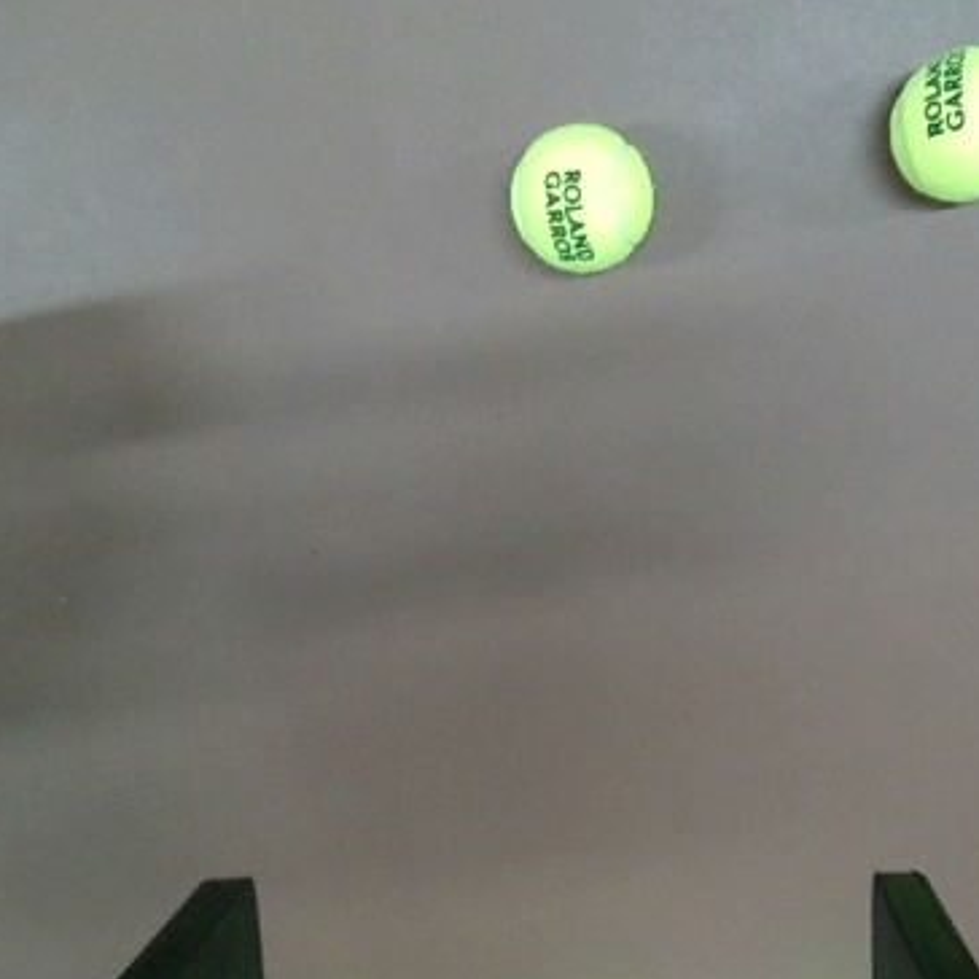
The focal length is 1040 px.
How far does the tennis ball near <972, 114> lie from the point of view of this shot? Roughly 44.7 cm.
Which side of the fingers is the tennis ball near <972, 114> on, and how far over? That's 15.9 cm right.
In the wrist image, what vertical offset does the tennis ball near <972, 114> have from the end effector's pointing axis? 19.9 cm up.
